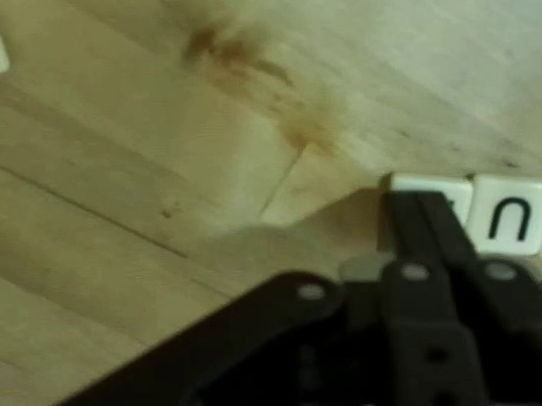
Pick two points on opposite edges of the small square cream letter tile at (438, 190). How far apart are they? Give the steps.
Real size ≈ 1.7 cm
Edges: (403, 173), (470, 206)
Apparent size = √((470 − 403)² + (206 − 173)²) = 75 px
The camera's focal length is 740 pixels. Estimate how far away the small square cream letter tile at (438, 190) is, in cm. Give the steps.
Depth = focal length × real size ÷ apparent size = 740 × 1.7 ÷ 75 = 16.8 cm
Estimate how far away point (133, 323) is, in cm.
18.8
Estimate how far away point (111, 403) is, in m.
0.094
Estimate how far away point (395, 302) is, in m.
0.116
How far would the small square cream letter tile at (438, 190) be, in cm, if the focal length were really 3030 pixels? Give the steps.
Depth = focal length × real size ÷ apparent size = 3030 × 1.7 ÷ 75 = 68.7 cm
